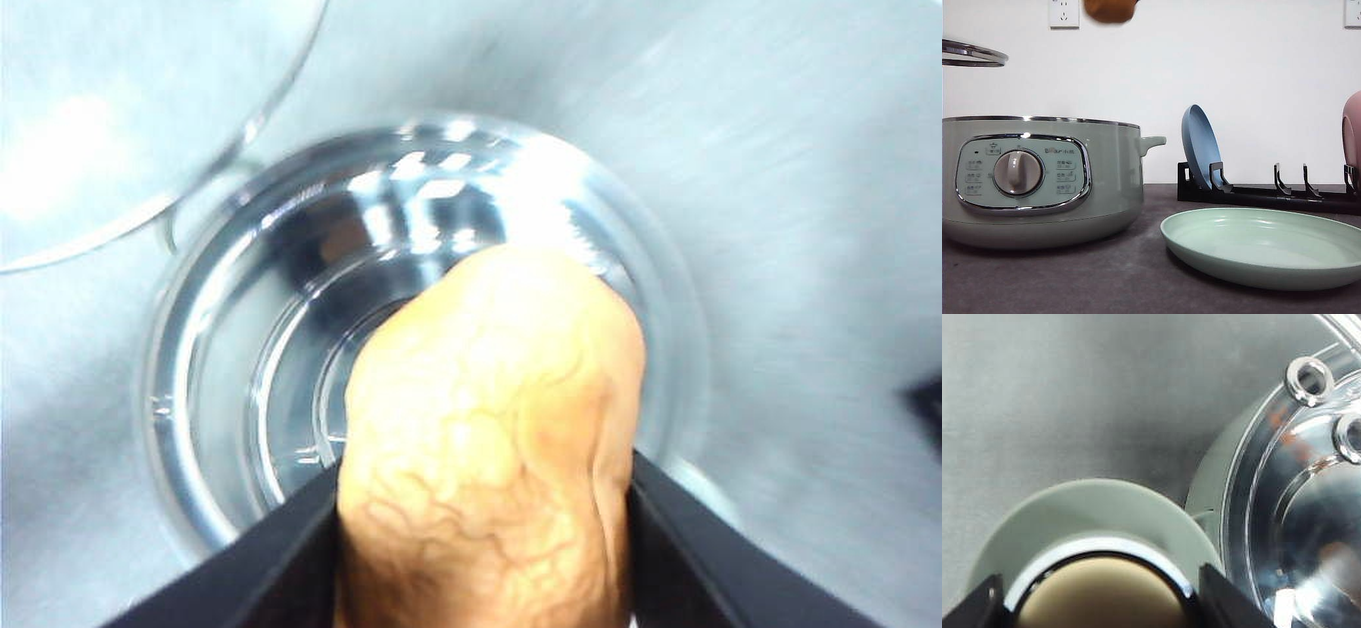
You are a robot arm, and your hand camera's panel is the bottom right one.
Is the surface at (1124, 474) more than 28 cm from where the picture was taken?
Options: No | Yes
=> Yes
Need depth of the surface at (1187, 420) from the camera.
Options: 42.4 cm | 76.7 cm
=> 42.4 cm
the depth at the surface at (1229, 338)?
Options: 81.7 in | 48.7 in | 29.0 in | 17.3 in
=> 17.3 in
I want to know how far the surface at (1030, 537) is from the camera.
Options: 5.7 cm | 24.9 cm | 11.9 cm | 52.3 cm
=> 11.9 cm
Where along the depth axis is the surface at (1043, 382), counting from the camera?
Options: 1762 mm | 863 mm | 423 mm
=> 423 mm
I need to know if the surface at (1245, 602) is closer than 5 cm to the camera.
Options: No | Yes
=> No
